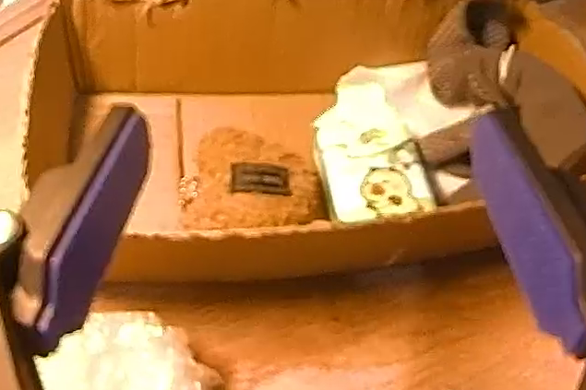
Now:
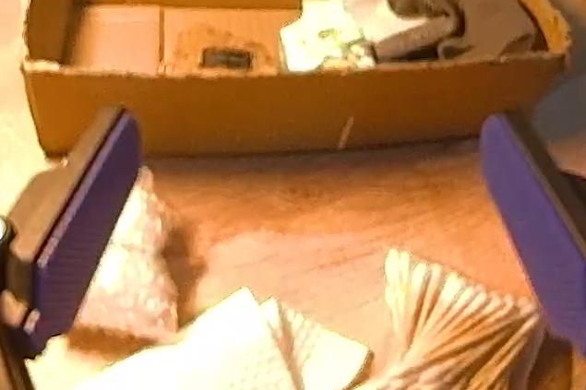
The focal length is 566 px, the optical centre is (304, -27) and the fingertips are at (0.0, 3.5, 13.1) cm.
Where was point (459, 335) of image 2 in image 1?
out of view
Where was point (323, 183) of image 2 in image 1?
[368, 308]
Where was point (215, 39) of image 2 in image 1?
[244, 149]
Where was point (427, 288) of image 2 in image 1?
out of view
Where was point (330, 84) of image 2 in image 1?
[387, 229]
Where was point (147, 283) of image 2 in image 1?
out of view
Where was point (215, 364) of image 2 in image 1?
out of view
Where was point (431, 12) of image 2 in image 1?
[481, 102]
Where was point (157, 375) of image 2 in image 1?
out of view
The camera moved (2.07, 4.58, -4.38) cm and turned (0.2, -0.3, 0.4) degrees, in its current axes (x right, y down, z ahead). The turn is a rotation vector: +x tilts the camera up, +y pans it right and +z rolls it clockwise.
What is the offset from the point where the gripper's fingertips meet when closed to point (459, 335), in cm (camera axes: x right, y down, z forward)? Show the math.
Same point in image 1: out of view, so can't triangulate
Depth ≈ 16.8 cm
Right of the camera ≈ 5.6 cm
Down from the camera ≈ 13.1 cm
Offset = (right, down, depth) - fingertips = (5.6, 13.1, 16.8) - (0.0, 3.5, 13.1) = (5.6, 9.6, 3.7) cm
Between the fingers? no
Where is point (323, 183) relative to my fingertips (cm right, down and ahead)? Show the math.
Same point in image 1: (368, 308)
Lens distortion: too large to triangulate
Depth ≈ 25.5 cm
Right of the camera ≈ 0.9 cm
Down from the camera ≈ 9.9 cm
Offset = (right, down, depth) - fingertips = (0.9, 9.9, 25.5) - (0.0, 3.5, 13.1) = (0.9, 6.4, 12.4) cm
Between the fingers? no
